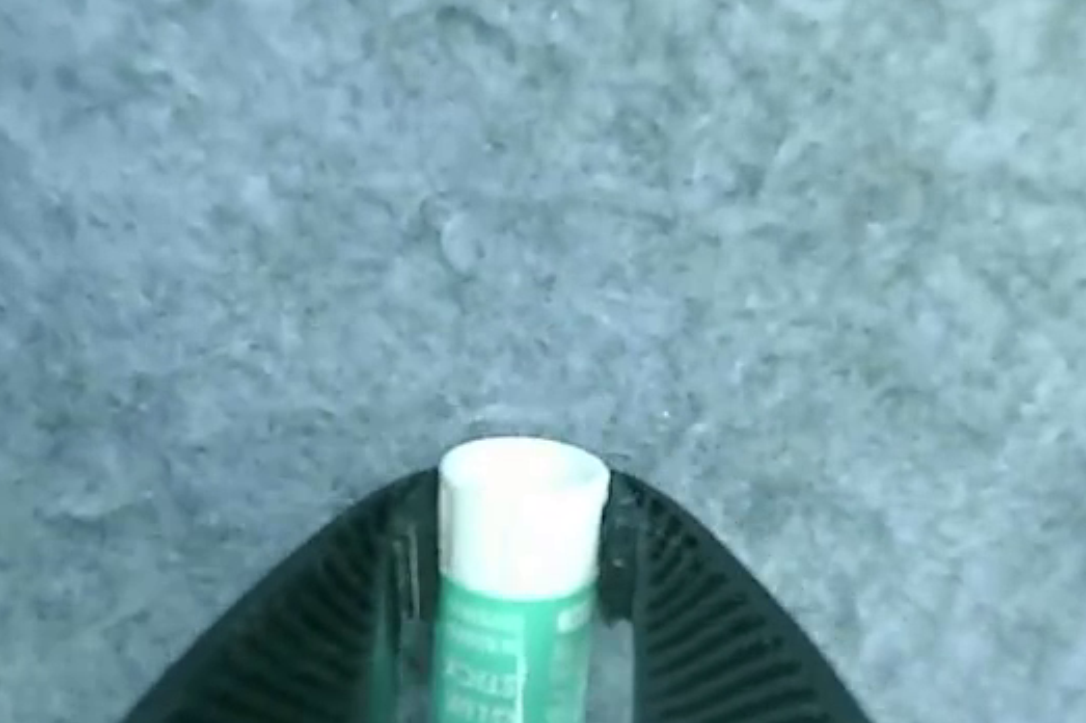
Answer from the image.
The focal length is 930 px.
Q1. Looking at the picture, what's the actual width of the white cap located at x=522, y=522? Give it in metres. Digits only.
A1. 0.019

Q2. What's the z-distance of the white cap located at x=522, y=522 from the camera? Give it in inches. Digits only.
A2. 4.2

